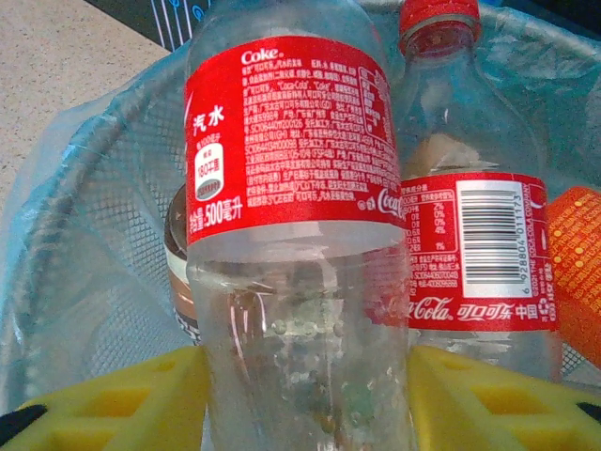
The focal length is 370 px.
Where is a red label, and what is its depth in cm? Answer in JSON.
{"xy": [291, 136], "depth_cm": 7.4}
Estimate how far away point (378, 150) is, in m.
0.081
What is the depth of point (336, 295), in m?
0.072
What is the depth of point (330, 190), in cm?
7.3
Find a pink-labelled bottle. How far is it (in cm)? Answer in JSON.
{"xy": [299, 268], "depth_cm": 7.2}
